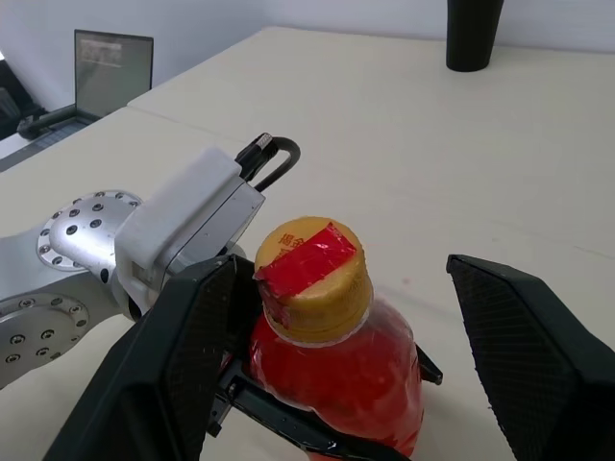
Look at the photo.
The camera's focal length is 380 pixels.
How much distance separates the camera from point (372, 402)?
122 mm
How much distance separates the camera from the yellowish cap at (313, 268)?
98 mm
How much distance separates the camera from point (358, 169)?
426 mm
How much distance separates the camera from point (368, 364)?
119 mm
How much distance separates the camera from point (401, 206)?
374 mm
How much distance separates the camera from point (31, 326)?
182 mm
